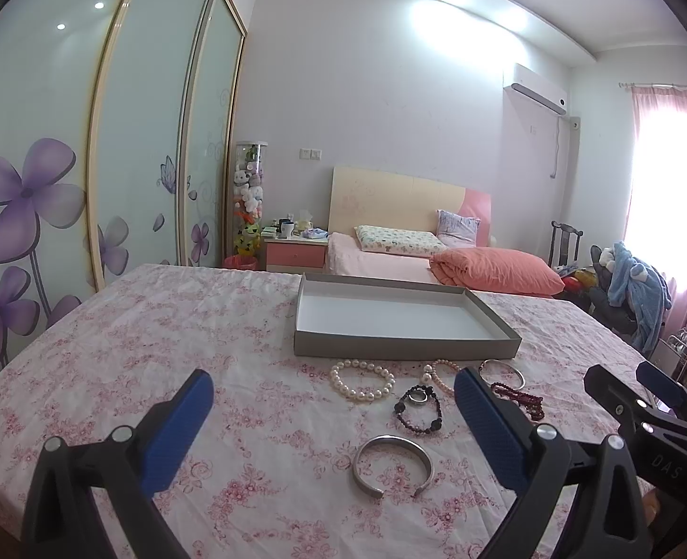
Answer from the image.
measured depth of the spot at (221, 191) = 2.13 m
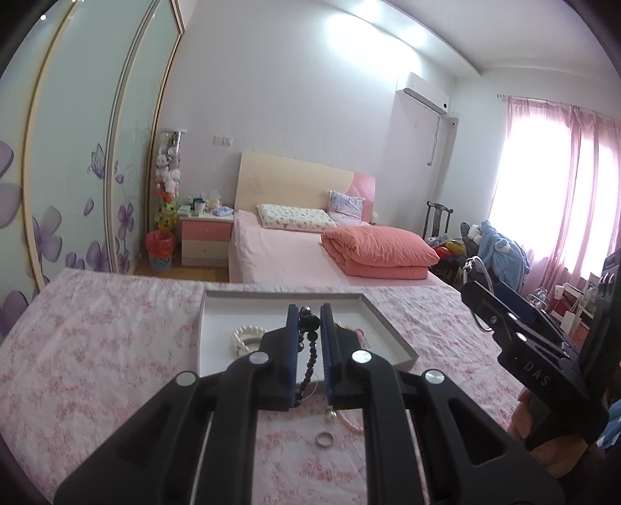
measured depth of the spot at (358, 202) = 2.46 m
